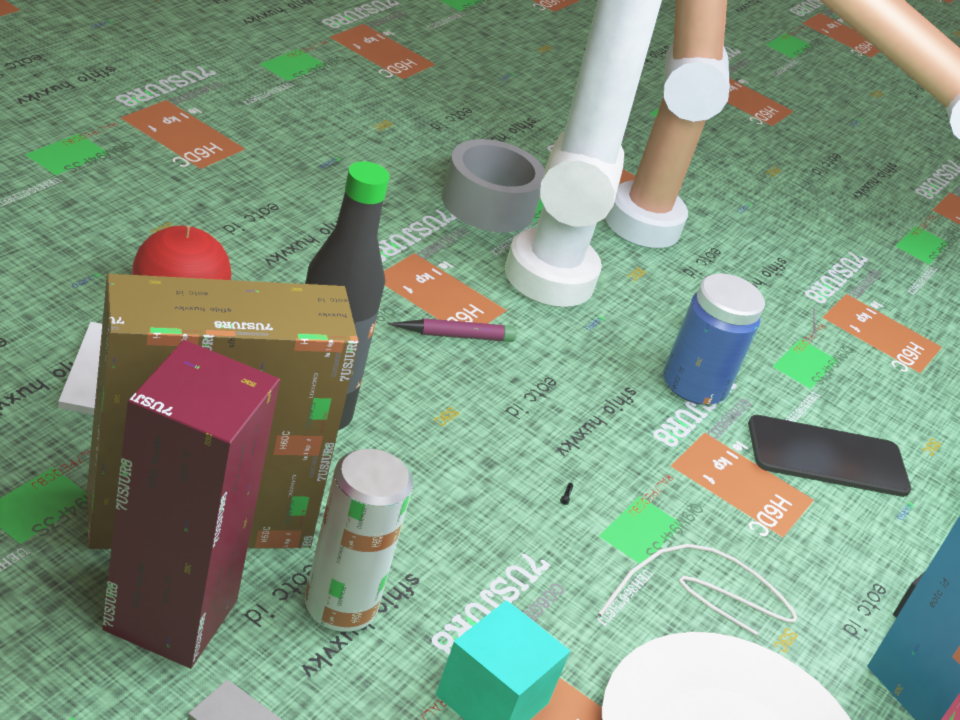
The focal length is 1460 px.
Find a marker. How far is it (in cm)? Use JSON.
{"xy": [459, 329], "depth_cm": 131.0}
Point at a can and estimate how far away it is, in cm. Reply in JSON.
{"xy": [357, 539], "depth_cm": 96.4}
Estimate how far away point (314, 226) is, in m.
1.403
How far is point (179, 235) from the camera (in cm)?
121.2
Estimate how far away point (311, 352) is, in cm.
95.6
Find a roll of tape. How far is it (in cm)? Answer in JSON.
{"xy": [487, 197], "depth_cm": 144.5}
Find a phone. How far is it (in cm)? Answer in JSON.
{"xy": [828, 455], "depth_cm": 129.9}
